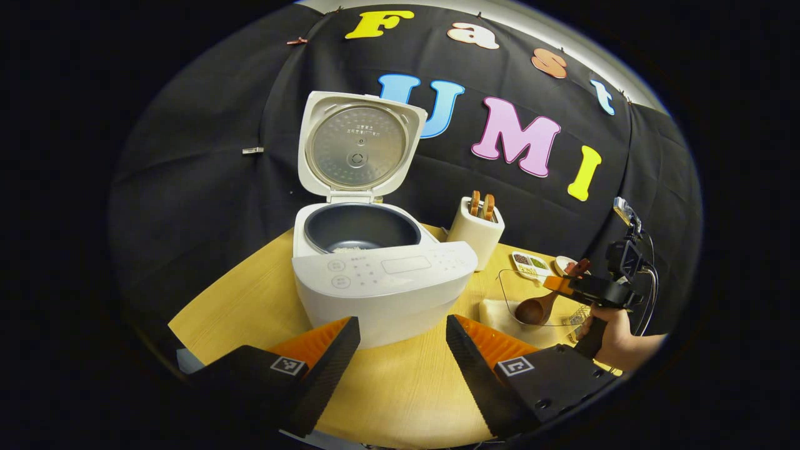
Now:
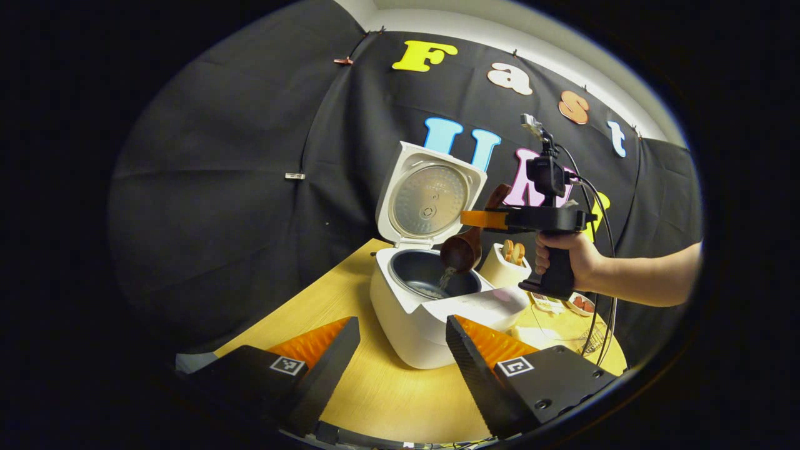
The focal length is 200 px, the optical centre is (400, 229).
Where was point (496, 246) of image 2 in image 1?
[464, 200]
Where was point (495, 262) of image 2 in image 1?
[460, 217]
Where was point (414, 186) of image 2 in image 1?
[332, 132]
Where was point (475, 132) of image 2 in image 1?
[434, 84]
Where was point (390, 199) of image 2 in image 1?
[306, 149]
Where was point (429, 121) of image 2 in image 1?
[383, 78]
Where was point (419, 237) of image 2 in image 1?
[355, 188]
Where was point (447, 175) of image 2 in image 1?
[373, 116]
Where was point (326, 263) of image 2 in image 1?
hidden
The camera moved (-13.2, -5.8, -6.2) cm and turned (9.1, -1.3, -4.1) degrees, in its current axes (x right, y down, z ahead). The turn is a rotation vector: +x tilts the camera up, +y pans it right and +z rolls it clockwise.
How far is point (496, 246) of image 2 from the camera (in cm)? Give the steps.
Match in image 1: (464, 200)
Lens distortion: too large to triangulate
Estimated depth ≈ 67.3 cm
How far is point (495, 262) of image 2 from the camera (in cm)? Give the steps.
Match in image 1: (460, 217)
Lens distortion: too large to triangulate
Estimated depth ≈ 57.3 cm
